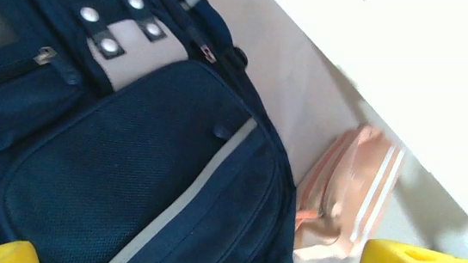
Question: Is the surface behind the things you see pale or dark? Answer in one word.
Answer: Pale

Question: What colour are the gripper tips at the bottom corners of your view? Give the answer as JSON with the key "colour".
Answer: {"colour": "yellow"}

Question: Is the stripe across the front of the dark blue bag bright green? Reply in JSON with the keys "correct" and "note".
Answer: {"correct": false, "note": "The stripe is pale grey, not bright green."}

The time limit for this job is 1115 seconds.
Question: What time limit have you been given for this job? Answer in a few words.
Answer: 1115 seconds

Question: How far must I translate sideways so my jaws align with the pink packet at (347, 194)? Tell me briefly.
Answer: Around 19 centimetres right.

